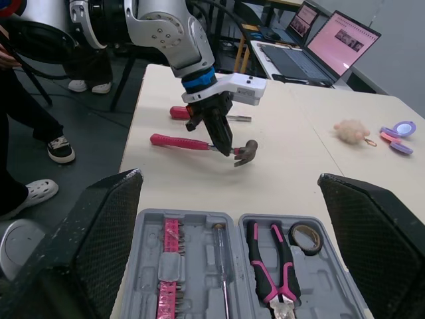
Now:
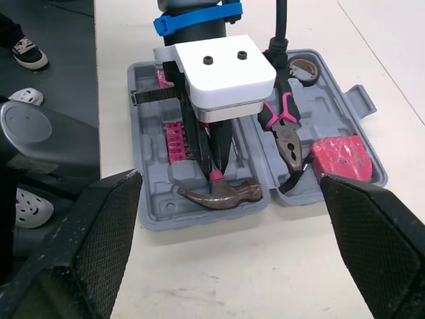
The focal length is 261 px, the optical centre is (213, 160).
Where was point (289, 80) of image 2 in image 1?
[291, 247]
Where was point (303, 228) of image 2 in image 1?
out of view
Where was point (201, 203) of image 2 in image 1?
out of view
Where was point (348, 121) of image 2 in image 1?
[352, 307]
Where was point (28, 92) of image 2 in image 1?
[47, 183]
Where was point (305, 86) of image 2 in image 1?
[307, 255]
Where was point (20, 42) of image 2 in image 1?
[57, 140]
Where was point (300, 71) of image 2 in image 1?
[303, 238]
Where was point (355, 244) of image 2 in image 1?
on the gripper
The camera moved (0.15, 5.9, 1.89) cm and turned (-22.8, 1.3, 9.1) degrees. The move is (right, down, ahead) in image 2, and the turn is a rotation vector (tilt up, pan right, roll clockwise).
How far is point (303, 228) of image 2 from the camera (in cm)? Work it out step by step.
Same point in image 1: out of view, so can't triangulate
Depth by eye ≈ 25.4 cm
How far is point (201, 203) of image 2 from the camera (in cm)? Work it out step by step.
Same point in image 1: out of view, so can't triangulate
Depth by eye ≈ 23.9 cm
